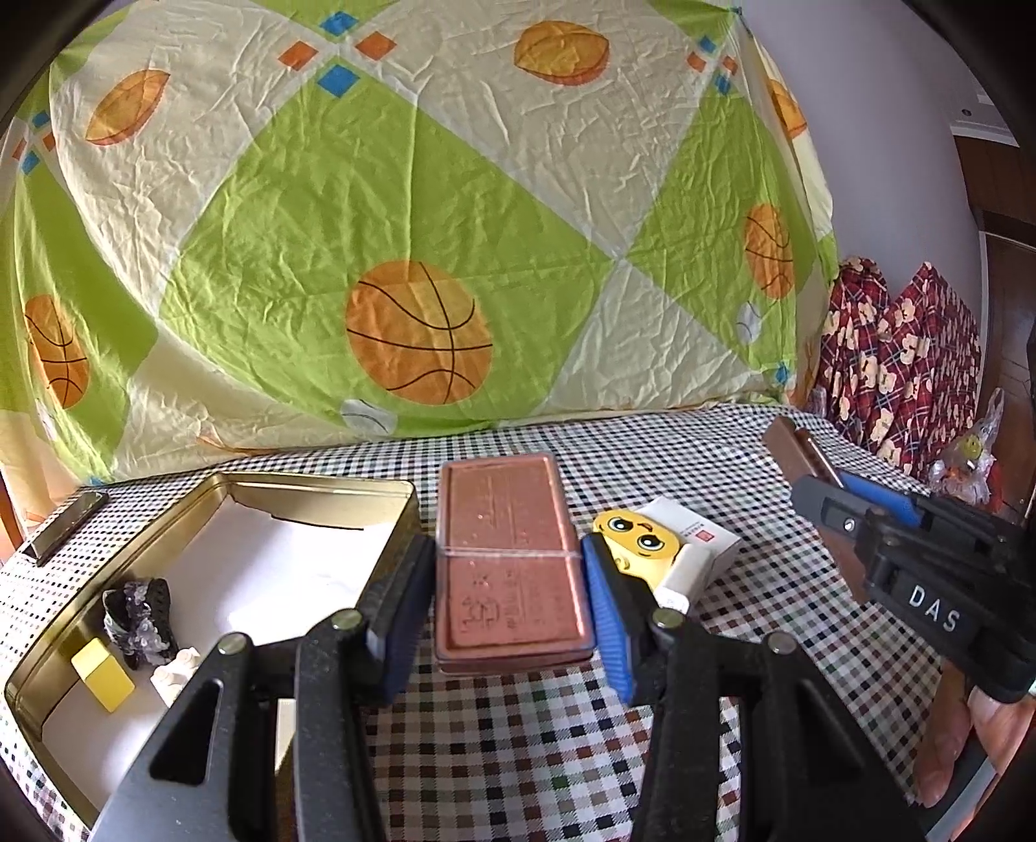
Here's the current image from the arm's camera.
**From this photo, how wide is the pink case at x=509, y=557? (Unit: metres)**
0.041 m

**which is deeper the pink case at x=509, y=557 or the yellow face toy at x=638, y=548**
the yellow face toy

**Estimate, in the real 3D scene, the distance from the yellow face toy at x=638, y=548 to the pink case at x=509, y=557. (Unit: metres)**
0.144 m

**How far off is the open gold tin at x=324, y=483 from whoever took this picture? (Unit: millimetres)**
278 mm

